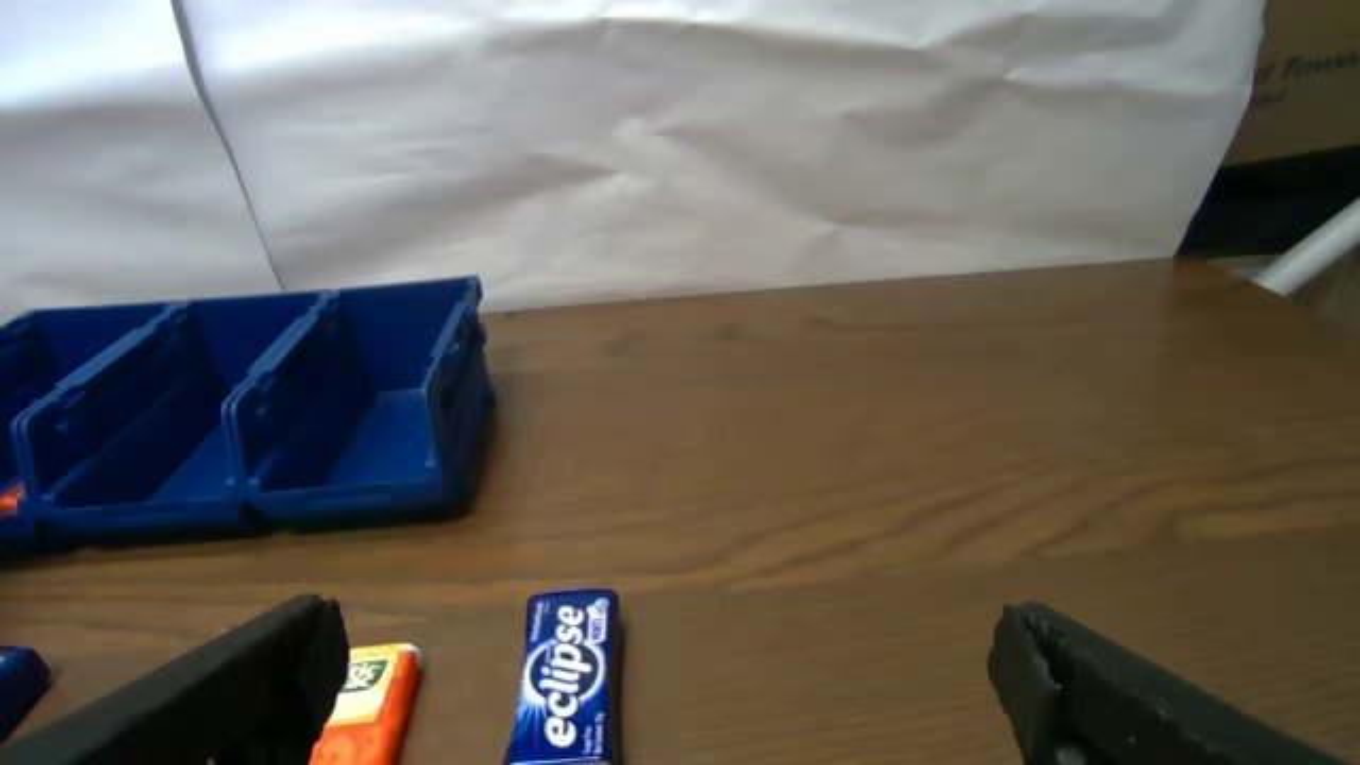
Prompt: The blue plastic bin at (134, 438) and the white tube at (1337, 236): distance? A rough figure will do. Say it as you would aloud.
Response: ninety centimetres

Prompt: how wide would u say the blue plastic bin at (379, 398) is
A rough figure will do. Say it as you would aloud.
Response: fifteen centimetres

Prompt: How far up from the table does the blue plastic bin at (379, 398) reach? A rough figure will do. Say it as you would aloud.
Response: eight centimetres

